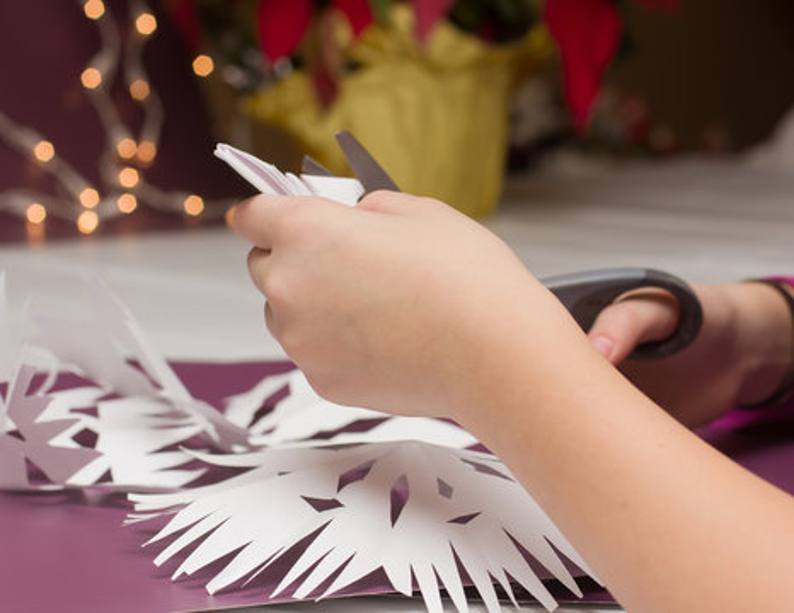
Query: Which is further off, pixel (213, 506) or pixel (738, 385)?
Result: pixel (738, 385)
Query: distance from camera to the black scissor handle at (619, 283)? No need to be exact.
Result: ~84 cm
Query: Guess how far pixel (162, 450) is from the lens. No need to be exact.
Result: ~85 cm
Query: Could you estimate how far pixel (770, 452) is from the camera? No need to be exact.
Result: ~90 cm
